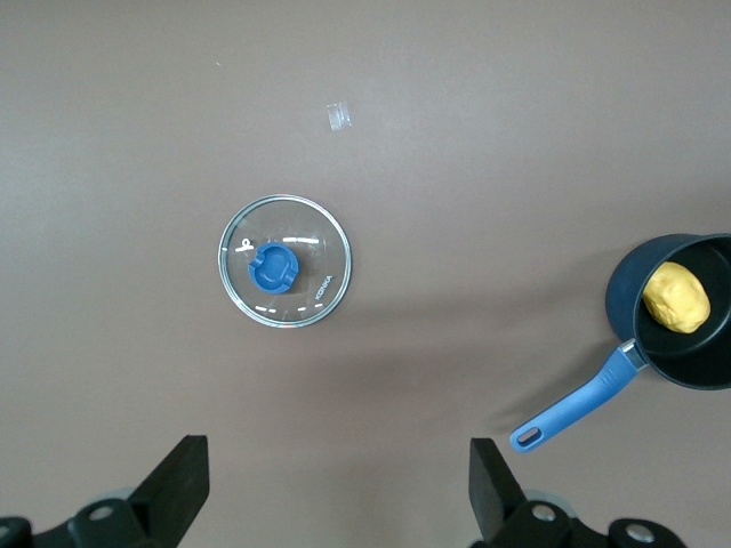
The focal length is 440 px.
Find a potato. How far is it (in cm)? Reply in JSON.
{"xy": [676, 299], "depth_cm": 49.5}
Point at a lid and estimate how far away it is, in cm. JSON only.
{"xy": [286, 276], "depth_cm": 52.0}
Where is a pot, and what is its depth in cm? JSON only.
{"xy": [623, 291], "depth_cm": 50.0}
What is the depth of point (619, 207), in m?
0.53
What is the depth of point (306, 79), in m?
0.53
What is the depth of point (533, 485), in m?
0.60
